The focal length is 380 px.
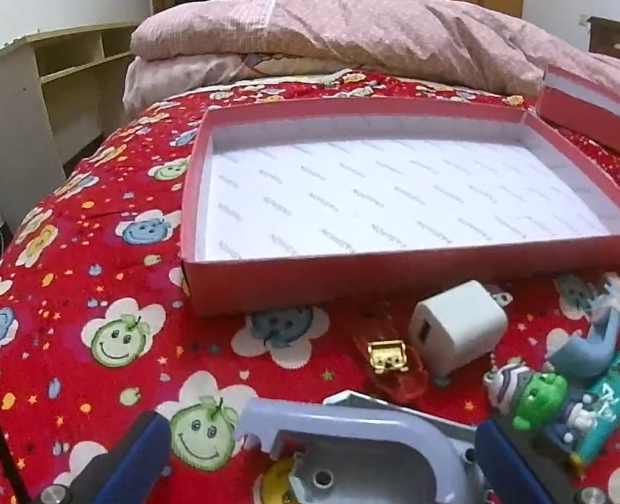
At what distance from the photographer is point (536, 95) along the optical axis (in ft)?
2.123

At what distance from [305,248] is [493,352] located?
10.1 centimetres

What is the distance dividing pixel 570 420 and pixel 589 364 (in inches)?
1.25

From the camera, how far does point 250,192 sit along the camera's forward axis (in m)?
0.223

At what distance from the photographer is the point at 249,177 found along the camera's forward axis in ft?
0.778

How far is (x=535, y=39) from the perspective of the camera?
0.667 meters

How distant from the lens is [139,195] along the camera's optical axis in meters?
0.231

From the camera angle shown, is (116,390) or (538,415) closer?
(538,415)

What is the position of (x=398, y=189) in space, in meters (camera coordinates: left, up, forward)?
(-0.055, 0.040, 0.227)

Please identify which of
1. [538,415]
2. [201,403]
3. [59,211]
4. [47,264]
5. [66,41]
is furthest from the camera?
[66,41]

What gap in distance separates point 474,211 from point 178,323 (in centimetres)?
17.7

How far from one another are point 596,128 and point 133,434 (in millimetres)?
577

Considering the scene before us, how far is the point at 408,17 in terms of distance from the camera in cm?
68.8

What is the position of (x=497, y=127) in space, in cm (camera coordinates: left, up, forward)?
(-16.5, 11.8, 29.3)

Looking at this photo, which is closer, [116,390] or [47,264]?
[116,390]

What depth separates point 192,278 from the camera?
134 mm

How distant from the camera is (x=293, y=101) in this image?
26.4 cm

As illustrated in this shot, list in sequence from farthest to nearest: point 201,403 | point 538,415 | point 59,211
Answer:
point 59,211 > point 201,403 > point 538,415

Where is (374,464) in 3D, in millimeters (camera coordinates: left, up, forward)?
(-21, -67, 104)

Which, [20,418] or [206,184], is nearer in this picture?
[20,418]

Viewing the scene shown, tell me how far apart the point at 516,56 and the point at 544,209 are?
671mm

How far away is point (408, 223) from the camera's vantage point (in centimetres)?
20.0

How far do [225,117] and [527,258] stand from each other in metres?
0.219
